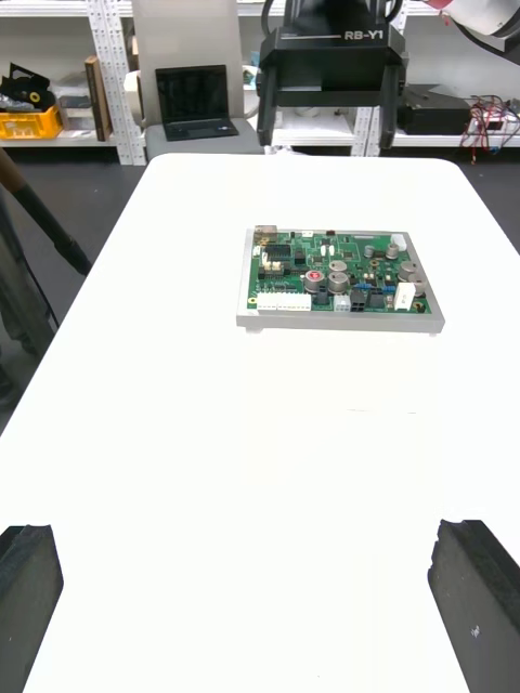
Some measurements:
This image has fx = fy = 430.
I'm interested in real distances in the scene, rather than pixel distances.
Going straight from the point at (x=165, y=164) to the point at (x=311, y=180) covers 35.7 centimeters.
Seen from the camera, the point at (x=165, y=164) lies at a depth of 102.4 centimeters.
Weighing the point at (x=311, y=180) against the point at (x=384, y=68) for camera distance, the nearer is the point at (x=384, y=68).
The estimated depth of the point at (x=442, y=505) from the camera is 42.9 centimeters.
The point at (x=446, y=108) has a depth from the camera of 237.4 centimeters.
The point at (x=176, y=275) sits 70.2 centimeters from the camera.
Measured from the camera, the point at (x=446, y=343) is 59.3 centimeters away.
